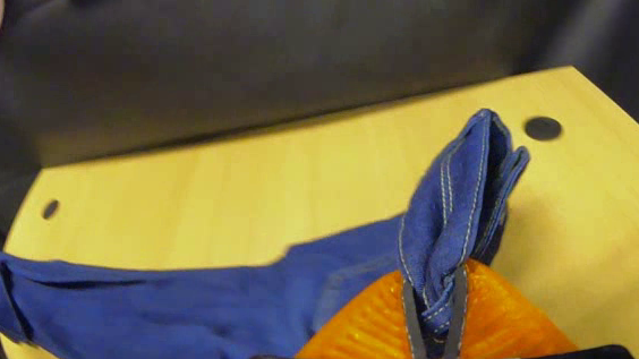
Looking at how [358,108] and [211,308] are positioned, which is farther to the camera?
[358,108]

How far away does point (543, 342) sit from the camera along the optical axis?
0.08 metres

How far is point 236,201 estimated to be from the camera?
507 mm

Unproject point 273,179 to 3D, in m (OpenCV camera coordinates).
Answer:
(-0.066, 0.002, 0.521)

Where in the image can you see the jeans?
[458, 202]

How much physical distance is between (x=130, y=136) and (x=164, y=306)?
38.7 centimetres

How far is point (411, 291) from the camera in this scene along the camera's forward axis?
12.4 cm

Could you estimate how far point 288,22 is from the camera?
484mm

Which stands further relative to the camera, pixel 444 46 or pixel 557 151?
pixel 444 46

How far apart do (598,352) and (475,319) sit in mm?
41

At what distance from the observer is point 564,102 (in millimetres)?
465

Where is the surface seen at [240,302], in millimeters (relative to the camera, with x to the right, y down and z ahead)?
(-94, 154, 377)

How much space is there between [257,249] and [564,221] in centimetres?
34.9

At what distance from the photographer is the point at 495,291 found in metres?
0.11

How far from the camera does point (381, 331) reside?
0.10 metres

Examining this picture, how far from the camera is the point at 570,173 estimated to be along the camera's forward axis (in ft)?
1.21

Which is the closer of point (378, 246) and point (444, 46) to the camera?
point (378, 246)

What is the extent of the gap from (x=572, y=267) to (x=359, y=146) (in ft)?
1.11
